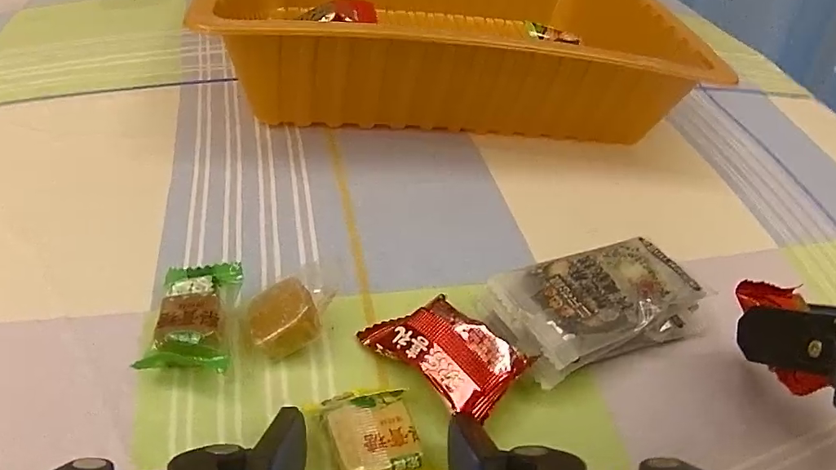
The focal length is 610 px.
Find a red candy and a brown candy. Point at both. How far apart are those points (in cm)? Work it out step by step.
Red candy: at (447, 354), depth ≈ 18.1 cm
Brown candy: at (281, 319), depth ≈ 18.7 cm
Difference across the image ≈ 5.2 cm
Depth difference = 18.7 - 18.1 = 0.6 cm
Distance = √(difference across the image² + depth difference²) = √(5.2² + 0.6²) = 5.2 cm
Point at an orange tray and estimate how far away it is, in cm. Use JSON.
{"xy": [461, 85], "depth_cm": 27.3}
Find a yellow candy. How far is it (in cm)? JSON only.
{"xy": [383, 454], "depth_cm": 15.9}
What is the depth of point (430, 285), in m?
0.225
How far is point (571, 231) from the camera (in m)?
0.256
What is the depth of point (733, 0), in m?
0.748
